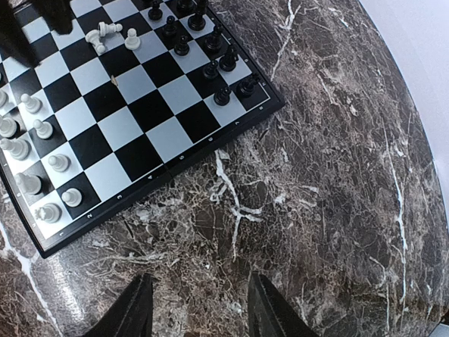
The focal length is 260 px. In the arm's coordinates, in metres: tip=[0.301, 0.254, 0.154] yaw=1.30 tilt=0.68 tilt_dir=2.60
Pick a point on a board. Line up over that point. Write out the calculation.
Board: pixel (135, 117)
Going straight down, the gripper lands at: (169, 242)
Offset right in the picture ≈ -0.033 m
Offset up in the picture ≈ 0.113 m
Picture right, in the arm's axes = (cos(yaw), sin(yaw)) = (cos(1.30), sin(1.30)) = (0.267, 0.964)
Picture up, in the arm's axes = (-sin(yaw), cos(yaw)) = (-0.964, 0.267)
Move = offset right × picture right + offset up × picture up = -0.033 × (0.267, 0.964) + 0.113 × (-0.964, 0.267) = (-0.118, -0.002) m
Target = tip + move = (0.301, 0.254) + (-0.118, -0.002) = (0.183, 0.252) m
Length of the move = √((-0.118)² + (-0.002)²) = 0.118 m
Lined up before the move (within 0.02 m)? 0.118 ≥ 0.02, so no
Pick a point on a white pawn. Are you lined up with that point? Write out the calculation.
White pawn: pixel (133, 42)
Going straight down, the gripper lands at: (169, 242)
Offset right in the picture ≈ -0.042 m
Offset up in the picture ≈ 0.190 m
Picture right, in the arm's axes = (cos(yaw), sin(yaw)) = (cos(1.30), sin(1.30)) = (0.267, 0.964)
Picture up, in the arm's axes = (-sin(yaw), cos(yaw)) = (-0.964, 0.267)
Move = offset right × picture right + offset up × picture up = -0.042 × (0.267, 0.964) + 0.190 × (-0.964, 0.267) = (-0.194, 0.010) m
Target = tip + move = (0.301, 0.254) + (-0.194, 0.010) = (0.107, 0.264) m
Length of the move = √((-0.194)² + 0.010²) = 0.194 m
Lined up (within 0.02 m)? 0.194 ≥ 0.02, so no
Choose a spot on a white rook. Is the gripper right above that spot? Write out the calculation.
White rook: pixel (29, 185)
Going straight down, the gripper lands at: (169, 242)
Offset right in the picture ≈ -0.124 m
Offset up in the picture ≈ 0.047 m
Picture right, in the arm's axes = (cos(yaw), sin(yaw)) = (cos(1.30), sin(1.30)) = (0.267, 0.964)
Picture up, in the arm's axes = (-sin(yaw), cos(yaw)) = (-0.964, 0.267)
Move = offset right × picture right + offset up × picture up = -0.124 × (0.267, 0.964) + 0.047 × (-0.964, 0.267) = (-0.078, -0.107) m
Target = tip + move = (0.301, 0.254) + (-0.078, -0.107) = (0.223, 0.147) m
Length of the move = √((-0.078)² + (-0.107)²) = 0.132 m
Lined up (within 0.02 m)? 0.132 ≥ 0.02, so no
